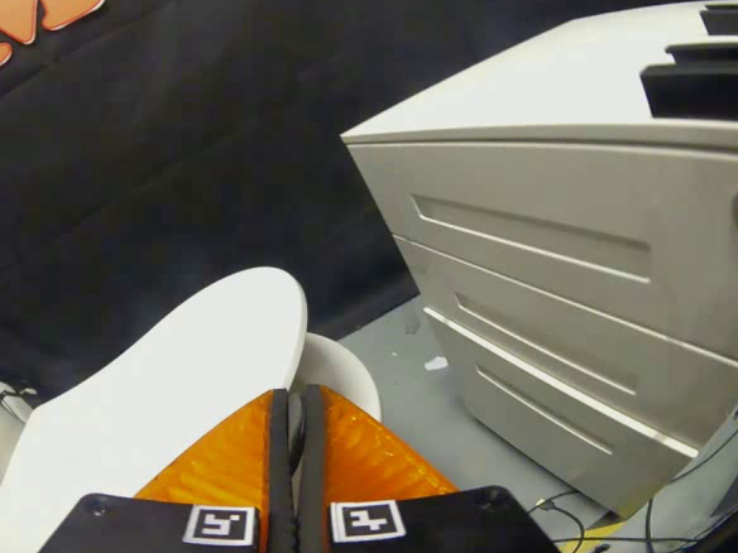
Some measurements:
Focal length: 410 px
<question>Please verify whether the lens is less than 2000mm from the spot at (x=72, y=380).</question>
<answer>yes</answer>
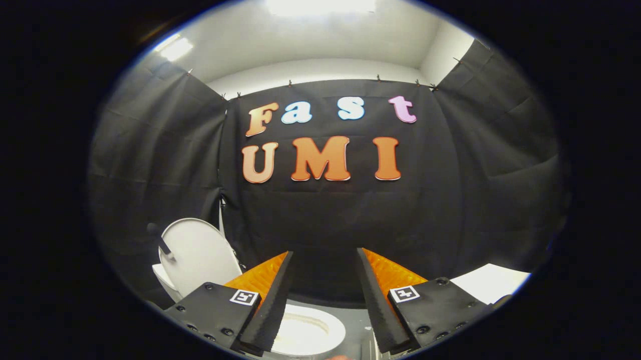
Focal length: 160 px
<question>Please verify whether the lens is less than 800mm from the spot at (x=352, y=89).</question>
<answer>no</answer>
